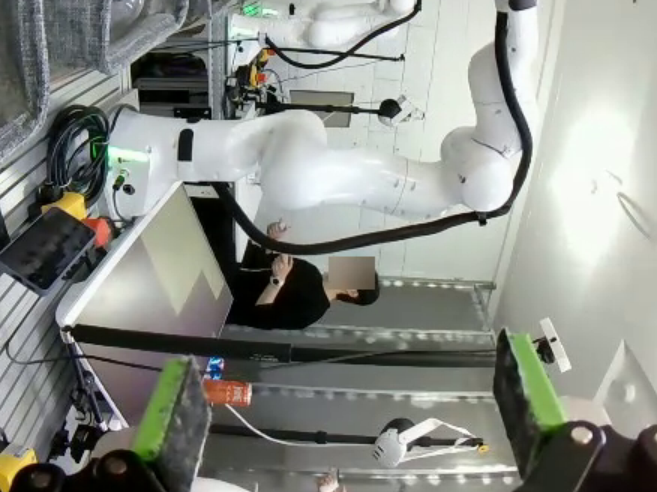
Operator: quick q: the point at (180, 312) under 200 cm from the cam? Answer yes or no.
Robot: Yes
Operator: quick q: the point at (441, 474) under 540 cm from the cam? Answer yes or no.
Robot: Yes
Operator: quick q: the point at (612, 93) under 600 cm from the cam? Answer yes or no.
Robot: Yes
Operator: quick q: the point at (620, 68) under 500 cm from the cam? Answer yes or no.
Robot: Yes
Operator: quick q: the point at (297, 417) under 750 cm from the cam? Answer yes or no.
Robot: Yes
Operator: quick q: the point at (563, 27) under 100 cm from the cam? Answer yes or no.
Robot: No
